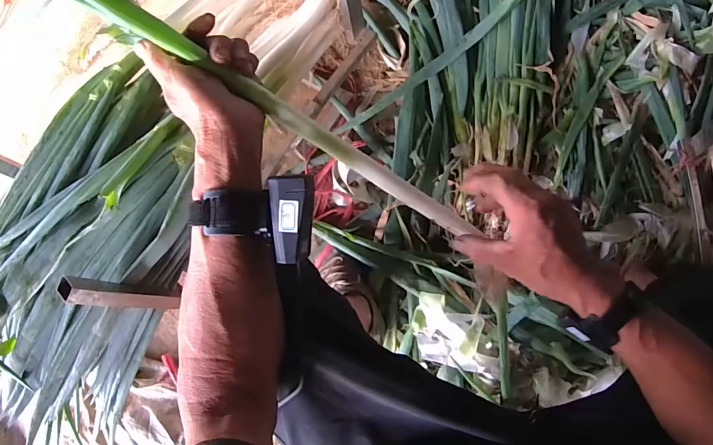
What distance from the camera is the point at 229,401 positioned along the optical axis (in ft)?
0.960

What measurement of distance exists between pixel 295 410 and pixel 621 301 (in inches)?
12.18

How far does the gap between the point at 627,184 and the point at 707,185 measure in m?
0.200

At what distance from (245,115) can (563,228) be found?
0.917 ft

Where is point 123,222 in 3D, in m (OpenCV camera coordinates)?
(-0.329, 0.010, 0.532)

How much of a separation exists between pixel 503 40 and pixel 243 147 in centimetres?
67.3

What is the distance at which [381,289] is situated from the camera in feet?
2.620

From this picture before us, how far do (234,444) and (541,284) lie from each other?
271mm

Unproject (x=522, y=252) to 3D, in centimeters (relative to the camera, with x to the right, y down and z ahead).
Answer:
(13.9, 2.9, 33.7)

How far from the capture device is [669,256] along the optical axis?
0.631 m

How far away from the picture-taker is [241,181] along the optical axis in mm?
325

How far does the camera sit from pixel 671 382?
255mm

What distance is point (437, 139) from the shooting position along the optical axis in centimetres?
80.1

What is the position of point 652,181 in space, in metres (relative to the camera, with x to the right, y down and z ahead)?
(0.587, -0.059, 0.689)

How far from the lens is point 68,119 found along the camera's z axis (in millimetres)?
566

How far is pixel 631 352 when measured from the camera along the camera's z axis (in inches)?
11.19

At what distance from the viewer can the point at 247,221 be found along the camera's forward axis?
324mm
